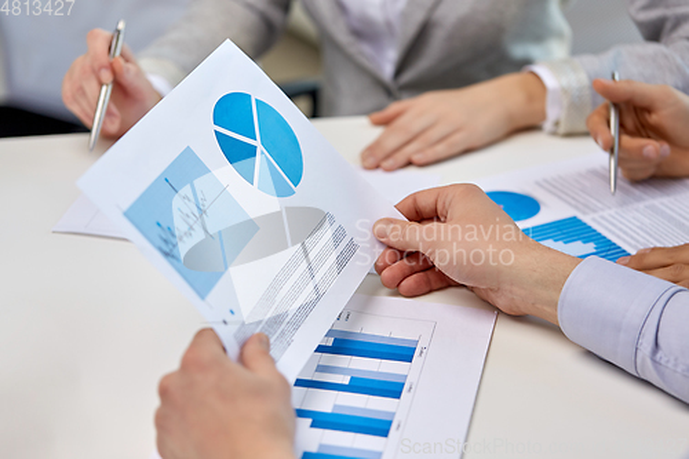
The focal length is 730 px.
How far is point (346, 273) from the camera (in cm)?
66.5
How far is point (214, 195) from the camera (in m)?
0.61
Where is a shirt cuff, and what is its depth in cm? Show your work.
Pixel: (608, 309)
Edges: (598, 258), (619, 365)
Size in pixels = √((619 − 598)² + (365 − 258)²) = 109 px
True size ≈ 9.3 cm
Distance = focal length × true size ÷ size in pixels = 730 × 9.3 ÷ 109 = 62.3 cm
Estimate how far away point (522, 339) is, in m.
0.64
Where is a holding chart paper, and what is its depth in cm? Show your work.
Pixel: (241, 207)
Edges: (159, 105), (332, 320)
Size in pixels = √((332 − 159)² + (320 − 105)²) = 276 px
True size ≈ 23.7 cm
Distance = focal length × true size ÷ size in pixels = 730 × 23.7 ÷ 276 = 62.7 cm
